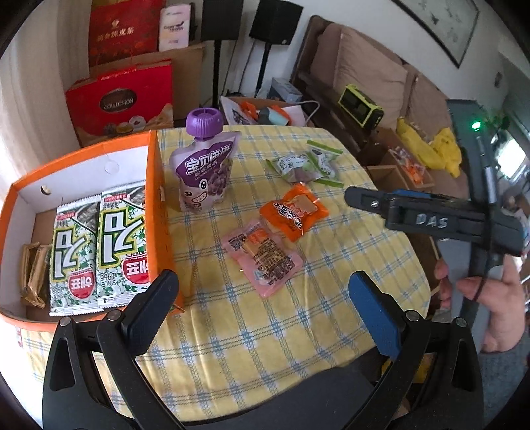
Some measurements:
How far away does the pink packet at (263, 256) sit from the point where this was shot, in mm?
Looks like 211 millimetres.

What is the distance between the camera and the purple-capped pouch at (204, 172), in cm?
Somewhere near 19.8 centimetres.

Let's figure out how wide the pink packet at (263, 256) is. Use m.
I'd estimate 0.054 metres.

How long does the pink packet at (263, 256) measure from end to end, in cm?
Maybe 7.7 centimetres.

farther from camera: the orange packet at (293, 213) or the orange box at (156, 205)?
It's the orange packet.

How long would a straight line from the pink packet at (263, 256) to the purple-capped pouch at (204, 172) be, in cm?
They're about 10.7 centimetres apart.

